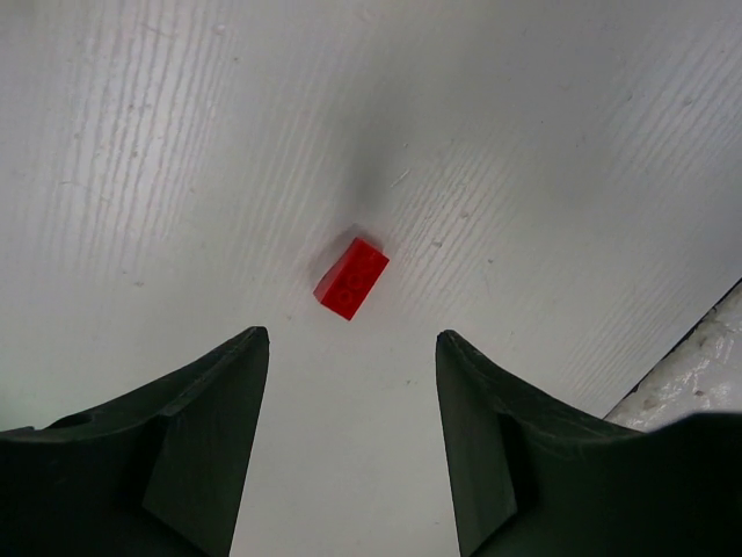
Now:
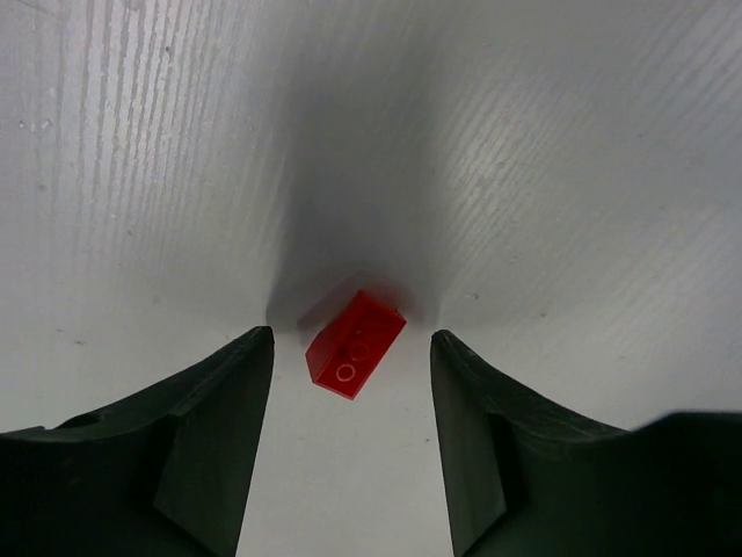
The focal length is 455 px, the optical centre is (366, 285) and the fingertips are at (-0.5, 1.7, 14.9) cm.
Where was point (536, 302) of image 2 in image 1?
[484, 250]
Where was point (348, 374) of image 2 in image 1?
[346, 298]
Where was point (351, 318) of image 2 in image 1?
[348, 258]
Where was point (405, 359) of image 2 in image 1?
[389, 291]
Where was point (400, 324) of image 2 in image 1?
[385, 261]
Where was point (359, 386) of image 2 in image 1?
[355, 309]
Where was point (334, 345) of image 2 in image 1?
[336, 275]
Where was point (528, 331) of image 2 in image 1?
[478, 272]
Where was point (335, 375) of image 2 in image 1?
[336, 299]
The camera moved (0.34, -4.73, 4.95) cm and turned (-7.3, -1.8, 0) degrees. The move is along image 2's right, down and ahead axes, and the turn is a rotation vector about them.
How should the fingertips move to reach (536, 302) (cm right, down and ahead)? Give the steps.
In image 1: (484, 250)
Lens distortion: small
Corrected for the turn = (484, 250) rotated by (7.3, 1.8, 0) degrees = (502, 190)
Disparity in y = 190 − 302 = -112 px
Pixels from centre = 190 − 285 = -95 px
Depth = (focal length × move down − pixels from centre × move ahead) / disparity = (455 × (-4.73) − (-95) × 4.95) / (-112) = (-2152.15 − (-470.25)) / (-112) = -1681.9 / (-112) = 15.0 cm
Right of the camera = (x − centre x) × depth / focal length = (536 − 366) × 15.0 / 455 = 5.6 cm
Down from the camera = (y − centre y) × depth / focal length = (302 − 285) × 15.0 / 455 = 0.6 cm
Offset = (right, down, depth) − fingertips = (5.6, 0.6, 15.0) − (-0.5, 1.7, 14.9) = (6.1, -1.1, 0.1) cm
Between the fingers? no
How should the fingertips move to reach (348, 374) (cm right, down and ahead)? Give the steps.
In image 1: (346, 298)
Lens distortion: small
Corrected for the turn = (346, 298) rotated by (7.3, 1.8, 0) degrees = (360, 240)
Disparity in y = 240 − 374 = -134 px
Pixels from centre = 240 − 285 = -45 px
Depth = (focal length × move down − pixels from centre × move ahead) / disparity = (455 × (-4.73) − (-45) × 4.95) / (-134) = (-2152.15 − (-222.75)) / (-134) = -1929.4 / (-134) = 14.4 cm
Right of the camera = (x − centre x) × depth / focal length = (348 − 366) × 14.4 / 455 = -0.6 cm
Down from the camera = (y − centre y) × depth / focal length = (374 − 285) × 14.4 / 455 = 2.8 cm
Offset = (right, down, depth) − fingertips = (-0.6, 2.8, 14.4) − (-0.5, 1.7, 14.9) = (-0.1, 1.1, -0.5) cm
Between the fingers? yes
